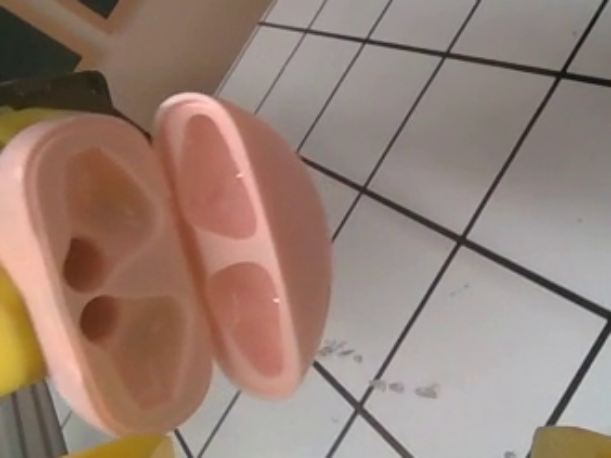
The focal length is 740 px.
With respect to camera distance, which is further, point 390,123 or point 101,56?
point 101,56

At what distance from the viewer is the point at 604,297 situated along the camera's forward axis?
0.296 metres

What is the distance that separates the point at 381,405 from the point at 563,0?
239mm

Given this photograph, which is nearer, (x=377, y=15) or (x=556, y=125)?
(x=556, y=125)

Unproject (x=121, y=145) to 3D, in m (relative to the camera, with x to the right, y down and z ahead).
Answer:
(-0.026, -0.012, 0.105)

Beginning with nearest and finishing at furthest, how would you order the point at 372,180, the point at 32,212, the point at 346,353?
the point at 32,212
the point at 346,353
the point at 372,180

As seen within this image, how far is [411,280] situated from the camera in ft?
1.273

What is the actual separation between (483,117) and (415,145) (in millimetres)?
50

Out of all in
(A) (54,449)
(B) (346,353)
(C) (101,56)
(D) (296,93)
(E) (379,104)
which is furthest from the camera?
(C) (101,56)

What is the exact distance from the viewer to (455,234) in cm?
37.8

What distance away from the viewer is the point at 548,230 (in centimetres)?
33.3

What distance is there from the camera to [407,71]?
1.575ft

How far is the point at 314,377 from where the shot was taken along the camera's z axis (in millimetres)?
414

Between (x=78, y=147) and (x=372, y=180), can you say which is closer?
(x=78, y=147)

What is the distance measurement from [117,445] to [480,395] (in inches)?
10.21

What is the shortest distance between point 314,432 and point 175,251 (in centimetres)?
30.2

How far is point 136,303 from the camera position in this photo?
4.31 inches

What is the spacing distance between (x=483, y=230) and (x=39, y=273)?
29.0 centimetres

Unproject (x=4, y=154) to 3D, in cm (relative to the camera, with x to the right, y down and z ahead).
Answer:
(-4.3, -1.1, 10.6)

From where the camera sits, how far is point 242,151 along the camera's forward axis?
10.0 centimetres

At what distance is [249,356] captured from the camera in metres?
0.109

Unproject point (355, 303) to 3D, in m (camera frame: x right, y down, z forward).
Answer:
(0.029, 0.042, 0.415)

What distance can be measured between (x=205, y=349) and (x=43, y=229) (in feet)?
0.098
